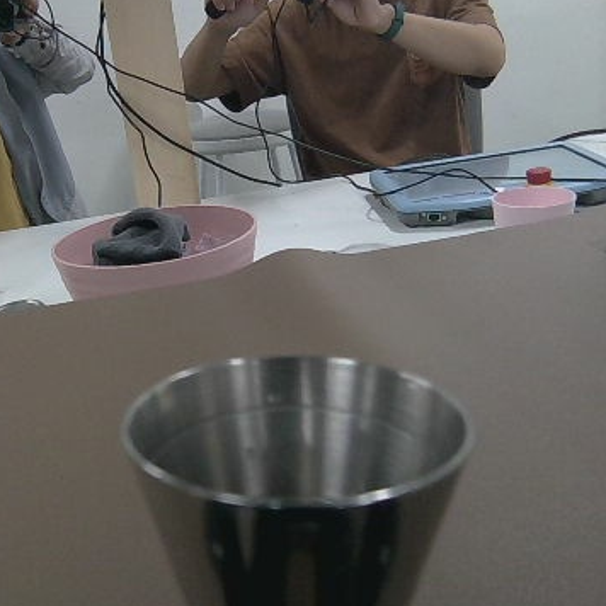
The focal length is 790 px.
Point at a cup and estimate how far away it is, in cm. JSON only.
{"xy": [530, 203], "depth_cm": 77.8}
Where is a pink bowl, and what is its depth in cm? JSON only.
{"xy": [68, 252], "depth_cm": 76.2}
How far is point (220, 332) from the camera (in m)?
0.495
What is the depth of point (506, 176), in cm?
104.6
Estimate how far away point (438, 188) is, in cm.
103.0
